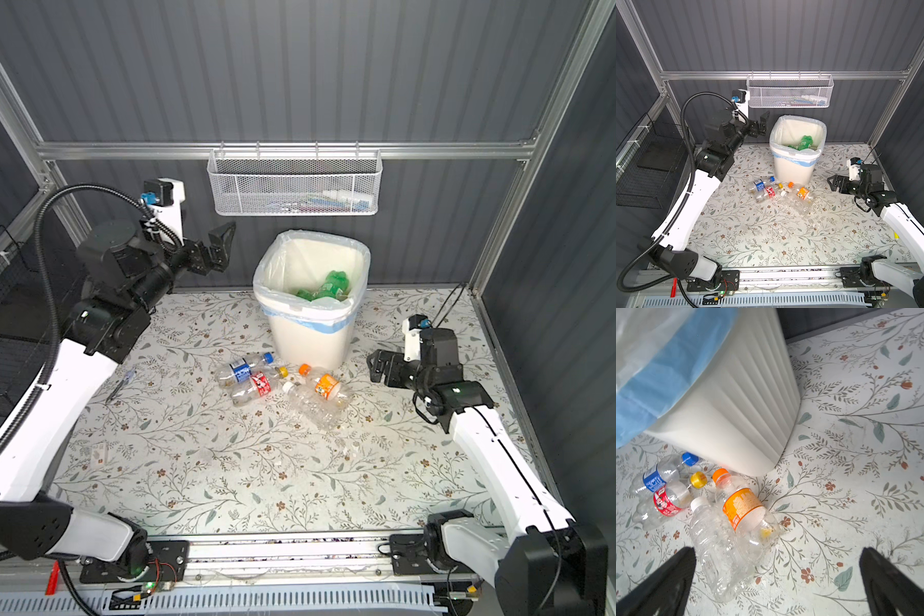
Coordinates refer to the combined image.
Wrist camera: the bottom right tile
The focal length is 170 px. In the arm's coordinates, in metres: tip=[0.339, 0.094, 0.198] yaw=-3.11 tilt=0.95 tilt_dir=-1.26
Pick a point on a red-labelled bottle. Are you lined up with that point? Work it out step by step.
Red-labelled bottle: at (665, 504)
Spot straight below the gripper: (822, 547)
Gap right in the image ≈ -0.280 m
Gap up in the image ≈ 0.072 m
Image right, in the arm's axes = (cos(yaw), sin(yaw)) = (cos(-3.11), sin(-3.11)) = (-1.000, -0.032)
Image up, in the arm's axes = (-sin(yaw), cos(yaw)) = (0.032, -1.000)
Move = gap right × image right + gap up × image up = -0.280 × (-1.000, -0.032) + 0.072 × (0.032, -1.000) = (0.282, -0.063) m
Target = tip + move = (0.339, 0.094) + (0.282, -0.063) = (0.621, 0.031) m
Length of the move = √(0.282² + (-0.063)²) = 0.289 m
Lined up (within 0.02 m)? 0.289 ≥ 0.02, so no
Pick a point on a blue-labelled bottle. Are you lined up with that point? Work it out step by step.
Blue-labelled bottle: at (654, 479)
Spot straight below the gripper: (822, 547)
Gap right in the image ≈ -0.326 m
Gap up in the image ≈ 0.123 m
Image right, in the arm's axes = (cos(yaw), sin(yaw)) = (cos(-3.11), sin(-3.11)) = (-1.000, -0.032)
Image up, in the arm's axes = (-sin(yaw), cos(yaw)) = (0.032, -1.000)
Move = gap right × image right + gap up × image up = -0.326 × (-1.000, -0.032) + 0.123 × (0.032, -1.000) = (0.330, -0.113) m
Target = tip + move = (0.339, 0.094) + (0.330, -0.113) = (0.669, -0.019) m
Length of the move = √(0.330² + (-0.113)²) = 0.349 m
Lined up (within 0.02 m)? 0.349 ≥ 0.02, so no
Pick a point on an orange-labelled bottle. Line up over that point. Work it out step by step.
Orange-labelled bottle: at (743, 508)
Spot straight below the gripper: (822, 547)
Gap right in the image ≈ -0.103 m
Gap up in the image ≈ 0.051 m
Image right, in the arm's axes = (cos(yaw), sin(yaw)) = (cos(-3.11), sin(-3.11)) = (-1.000, -0.032)
Image up, in the arm's axes = (-sin(yaw), cos(yaw)) = (0.032, -1.000)
Move = gap right × image right + gap up × image up = -0.103 × (-1.000, -0.032) + 0.051 × (0.032, -1.000) = (0.105, -0.048) m
Target = tip + move = (0.339, 0.094) + (0.105, -0.048) = (0.444, 0.046) m
Length of the move = √(0.105² + (-0.048)²) = 0.115 m
Lined up before the move (within 0.02 m)? 0.115 ≥ 0.02, so no
